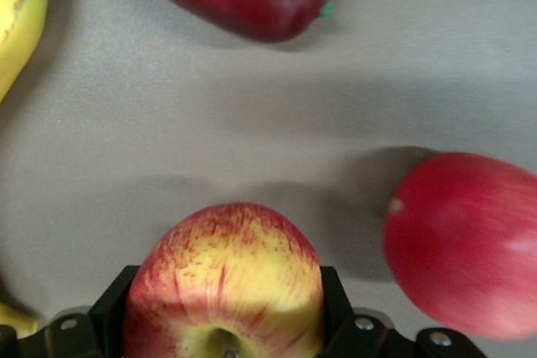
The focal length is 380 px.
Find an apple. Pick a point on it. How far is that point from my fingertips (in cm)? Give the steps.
Where the fingertips would meet: pixel (228, 294), depth ≈ 16.4 cm
Apple: pixel (224, 304), depth ≈ 11.7 cm
Ahead = object depth − fingertip depth = 11.7 − 16.4 = -4.7 cm
Right of the fingertips ≈ 0.2 cm
Down from the fingertips ≈ -1.5 cm
Straight-line distance = √(ahead² + right² + down²) = √((-4.7)² + 0.2² + (-1.5)²) = 4.9 cm
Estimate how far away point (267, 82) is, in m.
0.192
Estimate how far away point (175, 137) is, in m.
0.198
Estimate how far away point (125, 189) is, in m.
0.204
